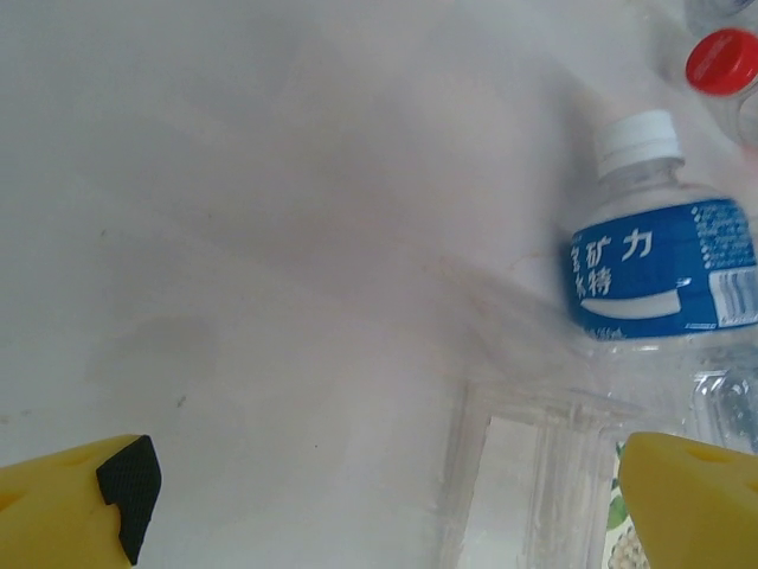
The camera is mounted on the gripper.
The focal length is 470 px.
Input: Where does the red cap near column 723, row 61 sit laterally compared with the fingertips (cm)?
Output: Right 16.4 cm
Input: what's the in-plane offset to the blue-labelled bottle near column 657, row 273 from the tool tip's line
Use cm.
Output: Right 9.8 cm and up 0.3 cm
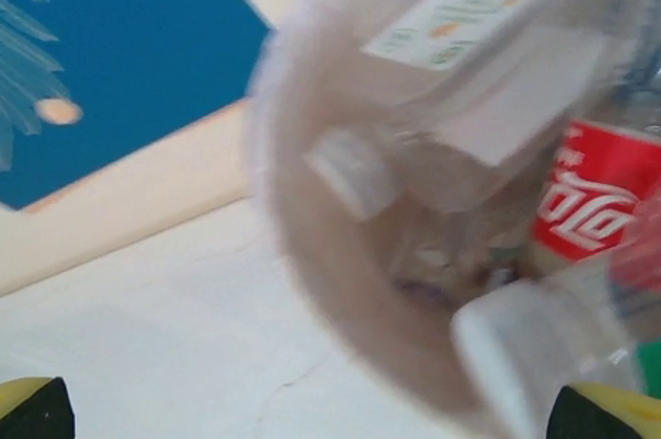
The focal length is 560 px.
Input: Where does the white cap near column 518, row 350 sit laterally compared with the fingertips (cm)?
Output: Right 5.0 cm
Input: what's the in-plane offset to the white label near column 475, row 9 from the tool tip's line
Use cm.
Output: Right 6.9 cm and up 4.2 cm
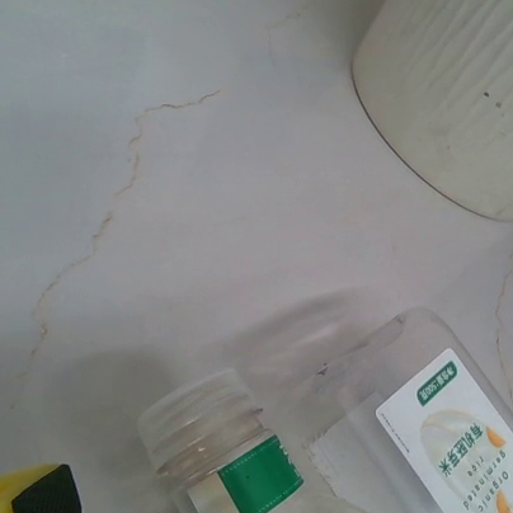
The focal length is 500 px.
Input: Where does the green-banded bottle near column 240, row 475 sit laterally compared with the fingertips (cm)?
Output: Left 2.5 cm
